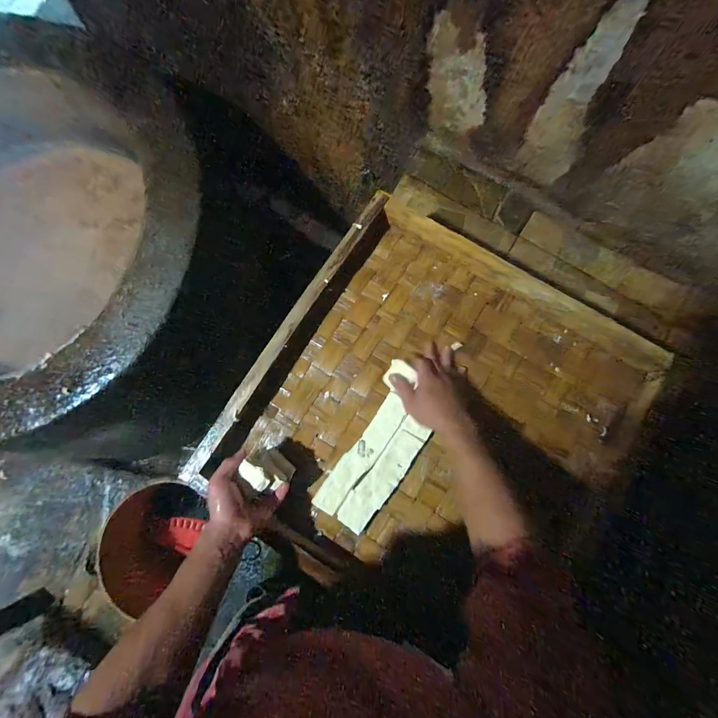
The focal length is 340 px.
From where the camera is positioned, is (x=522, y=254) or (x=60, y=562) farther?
(x=60, y=562)

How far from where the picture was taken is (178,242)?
30.08 inches

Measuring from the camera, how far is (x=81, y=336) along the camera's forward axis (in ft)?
2.408

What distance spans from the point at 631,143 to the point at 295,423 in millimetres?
816

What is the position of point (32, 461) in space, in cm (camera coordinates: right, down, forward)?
(-121.0, 38.0, 124.8)

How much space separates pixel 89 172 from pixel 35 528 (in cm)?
128.6

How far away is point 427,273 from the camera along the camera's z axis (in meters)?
0.633

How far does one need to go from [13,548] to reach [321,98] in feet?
6.049

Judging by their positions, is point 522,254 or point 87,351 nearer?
point 87,351

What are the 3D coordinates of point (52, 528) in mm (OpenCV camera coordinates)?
(-1143, 634, 1256)

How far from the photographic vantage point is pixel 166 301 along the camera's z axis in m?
0.733

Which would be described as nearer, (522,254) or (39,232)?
(522,254)

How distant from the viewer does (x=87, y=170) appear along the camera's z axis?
3.324ft

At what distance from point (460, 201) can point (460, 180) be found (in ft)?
0.155

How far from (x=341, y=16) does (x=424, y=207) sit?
0.408m

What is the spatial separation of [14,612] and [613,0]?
232.4cm

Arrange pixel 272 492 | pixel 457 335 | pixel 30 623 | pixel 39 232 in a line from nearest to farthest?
pixel 272 492 < pixel 457 335 < pixel 39 232 < pixel 30 623

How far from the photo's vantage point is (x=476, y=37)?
63.0 centimetres

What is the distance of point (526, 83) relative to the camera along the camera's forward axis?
2.070 feet

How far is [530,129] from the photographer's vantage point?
0.675 meters

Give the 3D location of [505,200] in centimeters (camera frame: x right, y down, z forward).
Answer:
(34.1, -36.8, 78.1)

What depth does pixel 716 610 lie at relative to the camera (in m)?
0.258

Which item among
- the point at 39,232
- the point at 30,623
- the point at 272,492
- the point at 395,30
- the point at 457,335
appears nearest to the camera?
the point at 272,492
